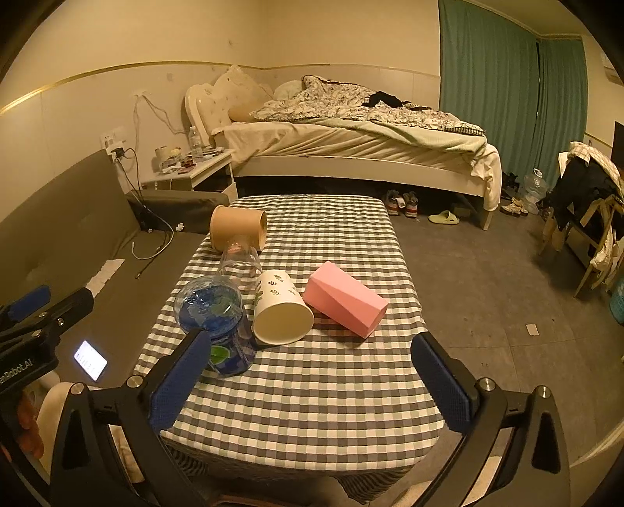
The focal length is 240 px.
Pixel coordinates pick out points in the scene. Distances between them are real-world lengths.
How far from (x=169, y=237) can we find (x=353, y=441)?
0.965 metres

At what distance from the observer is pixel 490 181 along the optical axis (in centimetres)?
117.5

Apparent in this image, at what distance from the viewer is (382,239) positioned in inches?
17.97

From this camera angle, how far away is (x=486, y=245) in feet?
4.234

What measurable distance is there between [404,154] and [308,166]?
598 mm

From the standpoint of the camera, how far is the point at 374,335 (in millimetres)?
296

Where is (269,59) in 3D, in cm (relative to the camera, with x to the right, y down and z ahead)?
(-50.1, -241.2, 207.4)

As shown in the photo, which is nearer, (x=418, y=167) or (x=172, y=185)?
(x=172, y=185)

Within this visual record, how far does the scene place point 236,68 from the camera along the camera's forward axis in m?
1.599

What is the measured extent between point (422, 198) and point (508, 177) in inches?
73.97

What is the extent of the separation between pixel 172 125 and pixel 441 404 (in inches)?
68.14

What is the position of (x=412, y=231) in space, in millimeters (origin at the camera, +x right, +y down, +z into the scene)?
(627, -194, 1407)

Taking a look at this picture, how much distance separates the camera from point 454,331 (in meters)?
0.841

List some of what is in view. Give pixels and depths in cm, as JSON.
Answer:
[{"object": "bed", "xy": [351, 144], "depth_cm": 130.6}, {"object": "brown paper cup", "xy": [238, 232], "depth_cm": 39.1}, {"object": "white leaf-patterned cup", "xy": [281, 308], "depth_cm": 25.9}, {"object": "checked table", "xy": [312, 390], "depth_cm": 24.1}, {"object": "nightstand", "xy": [191, 172], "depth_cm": 103.1}, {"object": "pink cup", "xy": [343, 298], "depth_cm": 28.0}]

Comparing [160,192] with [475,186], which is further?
[475,186]

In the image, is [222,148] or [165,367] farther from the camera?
[222,148]

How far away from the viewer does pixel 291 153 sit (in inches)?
55.35

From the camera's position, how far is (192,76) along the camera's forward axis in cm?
118.4
